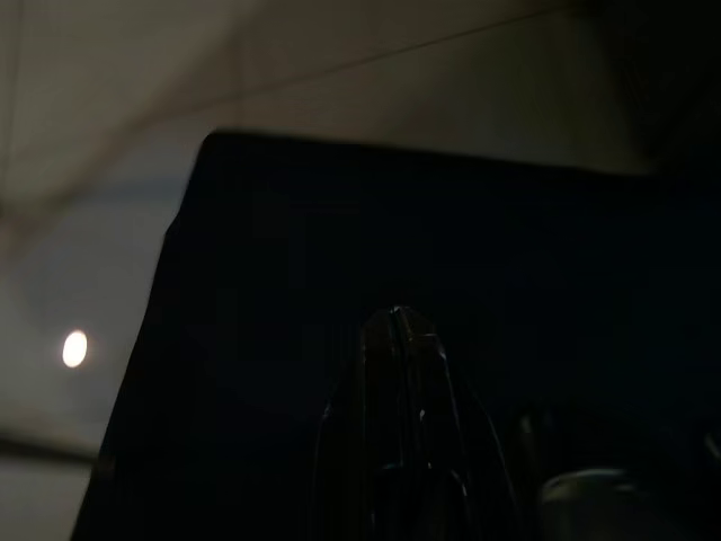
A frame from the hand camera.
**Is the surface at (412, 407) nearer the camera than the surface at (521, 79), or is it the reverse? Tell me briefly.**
The surface at (412, 407) is closest.

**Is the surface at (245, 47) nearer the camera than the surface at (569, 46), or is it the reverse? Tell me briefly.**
The surface at (569, 46) is closest.

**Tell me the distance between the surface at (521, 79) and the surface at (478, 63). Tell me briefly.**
Just about 0.084 metres.

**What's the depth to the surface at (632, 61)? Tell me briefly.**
0.768 metres, roughly.

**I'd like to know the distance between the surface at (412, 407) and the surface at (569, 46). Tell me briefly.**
roughly 0.942 metres

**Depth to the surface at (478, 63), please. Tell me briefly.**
Looks like 0.843 metres.

